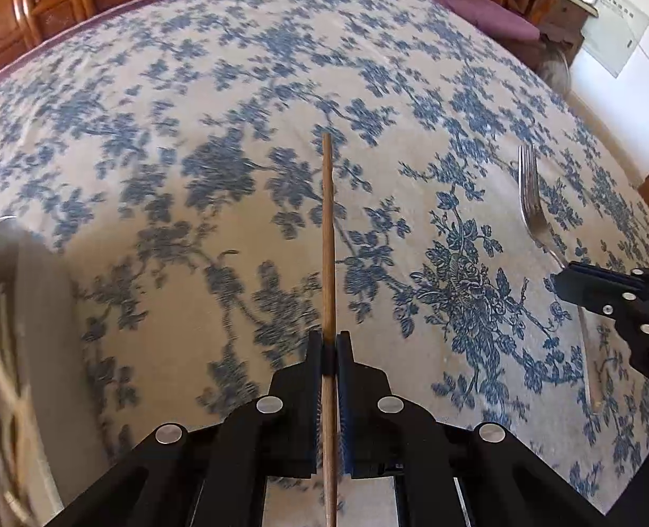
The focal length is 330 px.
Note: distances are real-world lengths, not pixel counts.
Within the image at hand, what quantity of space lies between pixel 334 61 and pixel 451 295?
0.792 feet

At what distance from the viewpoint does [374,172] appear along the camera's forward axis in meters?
0.207

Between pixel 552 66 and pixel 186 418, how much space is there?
182.1cm

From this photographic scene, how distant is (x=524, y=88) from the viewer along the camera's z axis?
29.7cm

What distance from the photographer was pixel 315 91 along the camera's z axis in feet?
0.798

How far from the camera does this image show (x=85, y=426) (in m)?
0.112

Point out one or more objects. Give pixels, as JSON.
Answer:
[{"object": "grey tray", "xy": [39, 324]}, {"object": "chopstick", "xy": [328, 239]}]

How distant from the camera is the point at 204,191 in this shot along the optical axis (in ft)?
0.625

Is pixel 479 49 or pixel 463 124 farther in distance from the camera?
pixel 479 49

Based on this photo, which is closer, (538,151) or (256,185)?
(256,185)

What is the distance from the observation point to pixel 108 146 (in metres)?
0.206

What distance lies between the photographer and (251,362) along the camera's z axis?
150 millimetres

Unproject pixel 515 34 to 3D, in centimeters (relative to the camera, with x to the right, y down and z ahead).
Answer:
(59.5, -71.7, 70.0)

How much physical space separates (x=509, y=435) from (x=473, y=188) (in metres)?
0.186

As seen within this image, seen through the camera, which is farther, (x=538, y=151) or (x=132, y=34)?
(x=132, y=34)

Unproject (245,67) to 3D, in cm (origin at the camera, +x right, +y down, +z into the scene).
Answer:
(-7.4, -18.1, 25.6)

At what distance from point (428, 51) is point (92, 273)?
38.7 centimetres

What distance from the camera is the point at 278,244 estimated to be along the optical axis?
17.9 centimetres
